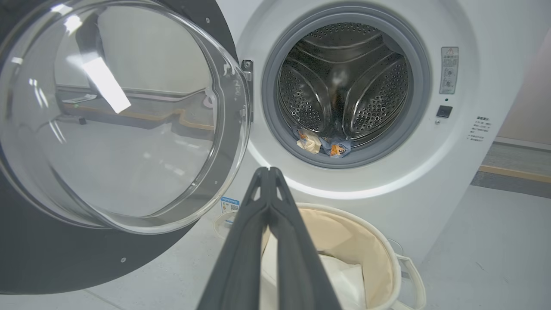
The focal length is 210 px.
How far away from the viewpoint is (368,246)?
0.484m

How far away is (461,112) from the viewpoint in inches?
14.59

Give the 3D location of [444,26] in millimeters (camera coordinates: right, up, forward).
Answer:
(280, 202, 327)

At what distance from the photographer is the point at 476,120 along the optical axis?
356 millimetres

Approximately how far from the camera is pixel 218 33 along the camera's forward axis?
13.28 inches

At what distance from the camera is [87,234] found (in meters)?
0.234

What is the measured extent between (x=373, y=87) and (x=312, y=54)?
0.231m

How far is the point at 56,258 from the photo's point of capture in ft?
0.673

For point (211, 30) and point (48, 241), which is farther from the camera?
point (211, 30)

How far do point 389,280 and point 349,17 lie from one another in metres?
0.481

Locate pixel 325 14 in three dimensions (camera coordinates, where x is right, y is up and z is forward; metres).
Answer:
(0.094, 0.245, 0.372)

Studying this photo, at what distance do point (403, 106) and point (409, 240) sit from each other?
0.339 meters

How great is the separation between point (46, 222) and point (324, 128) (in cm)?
73.9

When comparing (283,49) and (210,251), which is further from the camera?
(210,251)

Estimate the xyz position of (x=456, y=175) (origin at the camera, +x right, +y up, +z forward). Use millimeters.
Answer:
(367, -52, 407)

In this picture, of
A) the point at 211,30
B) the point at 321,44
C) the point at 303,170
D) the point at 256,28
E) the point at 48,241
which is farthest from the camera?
the point at 321,44

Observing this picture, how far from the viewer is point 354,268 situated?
1.659 ft

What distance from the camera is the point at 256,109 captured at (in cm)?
49.4

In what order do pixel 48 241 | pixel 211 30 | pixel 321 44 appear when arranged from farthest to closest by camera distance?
pixel 321 44
pixel 211 30
pixel 48 241

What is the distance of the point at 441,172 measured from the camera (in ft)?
1.357

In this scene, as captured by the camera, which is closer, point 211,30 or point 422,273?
point 211,30

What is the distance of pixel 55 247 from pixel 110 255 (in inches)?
2.81

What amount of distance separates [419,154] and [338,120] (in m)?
0.383
